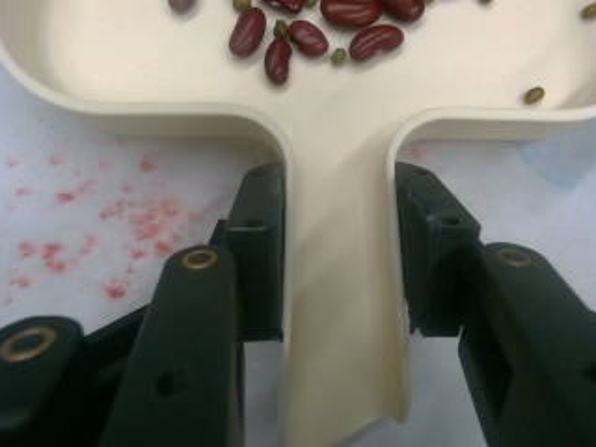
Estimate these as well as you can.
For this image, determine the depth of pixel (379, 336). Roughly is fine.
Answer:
About 4 in.
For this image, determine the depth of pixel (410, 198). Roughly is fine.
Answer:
About 3 in.
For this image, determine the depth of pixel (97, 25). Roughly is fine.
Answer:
About 4 in.
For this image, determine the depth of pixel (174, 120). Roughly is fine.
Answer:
About 3 in.
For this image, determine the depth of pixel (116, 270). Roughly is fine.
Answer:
About 4 in.
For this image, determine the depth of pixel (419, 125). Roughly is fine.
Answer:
About 3 in.
